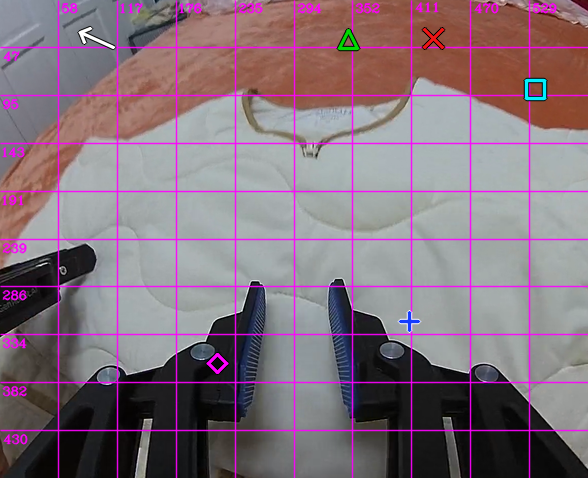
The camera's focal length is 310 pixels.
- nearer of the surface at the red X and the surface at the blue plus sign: the surface at the blue plus sign
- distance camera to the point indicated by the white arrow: 100.8 centimetres
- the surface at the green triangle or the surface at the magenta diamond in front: the surface at the magenta diamond
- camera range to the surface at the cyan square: 28.9 centimetres
